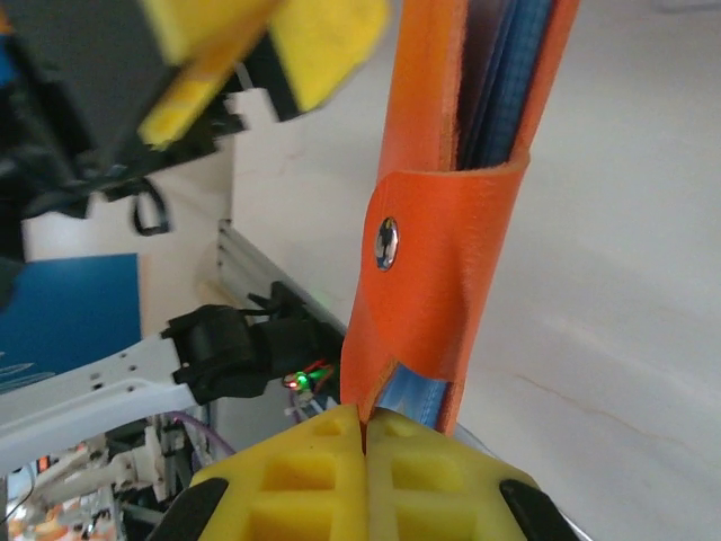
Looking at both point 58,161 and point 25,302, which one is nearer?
point 58,161

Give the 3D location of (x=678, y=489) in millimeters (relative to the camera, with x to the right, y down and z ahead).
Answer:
(159, 108, 217)

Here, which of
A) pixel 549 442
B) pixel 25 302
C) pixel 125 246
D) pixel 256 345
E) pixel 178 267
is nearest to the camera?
pixel 549 442

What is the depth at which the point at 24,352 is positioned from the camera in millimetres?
556

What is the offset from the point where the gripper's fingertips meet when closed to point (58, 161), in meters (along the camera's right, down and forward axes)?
(-0.088, -0.065, 0.032)

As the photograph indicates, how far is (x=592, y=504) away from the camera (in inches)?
10.04

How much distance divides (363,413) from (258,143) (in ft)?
1.777

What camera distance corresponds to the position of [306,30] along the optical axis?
7.99 inches

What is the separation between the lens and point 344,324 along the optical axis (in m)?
0.450

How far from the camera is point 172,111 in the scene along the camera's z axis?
11.2 centimetres

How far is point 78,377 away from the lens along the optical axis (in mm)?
371

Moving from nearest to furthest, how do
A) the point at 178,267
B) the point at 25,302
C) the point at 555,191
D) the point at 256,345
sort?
the point at 555,191 → the point at 256,345 → the point at 25,302 → the point at 178,267

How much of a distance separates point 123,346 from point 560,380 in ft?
2.095

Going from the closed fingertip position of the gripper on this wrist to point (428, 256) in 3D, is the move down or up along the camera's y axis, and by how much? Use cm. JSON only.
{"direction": "up", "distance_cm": 3.6}

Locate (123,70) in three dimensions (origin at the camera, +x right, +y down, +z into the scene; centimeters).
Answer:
(-5.5, -4.7, 10.3)

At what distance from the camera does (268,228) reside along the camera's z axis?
578mm

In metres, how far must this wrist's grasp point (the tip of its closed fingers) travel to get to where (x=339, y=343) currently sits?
0.360

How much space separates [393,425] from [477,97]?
0.061 m

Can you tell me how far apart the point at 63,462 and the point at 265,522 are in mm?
1383

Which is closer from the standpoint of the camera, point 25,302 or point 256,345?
point 256,345

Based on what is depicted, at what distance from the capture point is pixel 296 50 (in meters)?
0.208

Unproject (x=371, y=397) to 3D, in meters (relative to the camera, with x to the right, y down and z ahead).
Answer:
(0.003, 0.025, 0.088)

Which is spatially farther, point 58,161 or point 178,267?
point 178,267

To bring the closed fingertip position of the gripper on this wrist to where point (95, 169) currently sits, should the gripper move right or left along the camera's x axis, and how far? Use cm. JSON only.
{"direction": "left", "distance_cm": 7.7}

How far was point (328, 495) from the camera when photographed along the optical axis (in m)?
0.061

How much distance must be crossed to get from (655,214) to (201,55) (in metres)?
0.212

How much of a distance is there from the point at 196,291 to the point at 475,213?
738 mm
